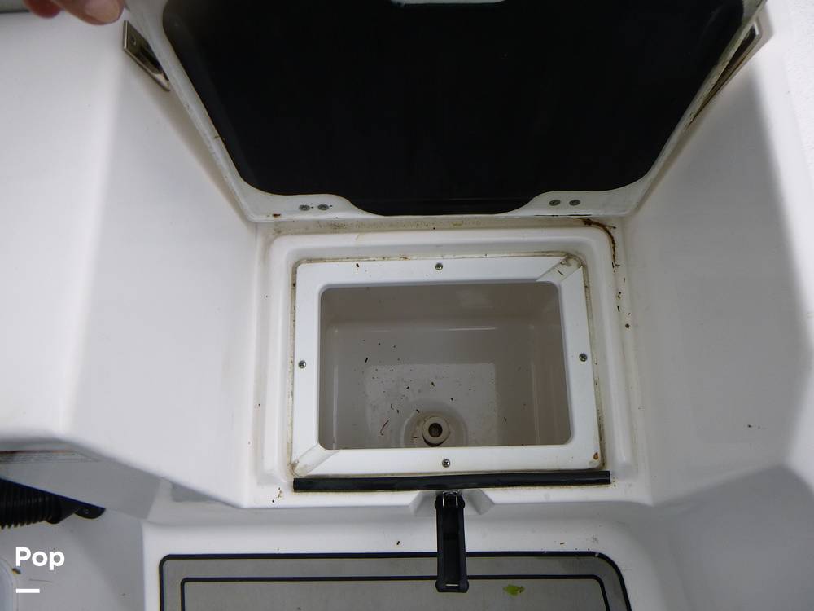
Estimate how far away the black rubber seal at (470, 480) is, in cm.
63.3
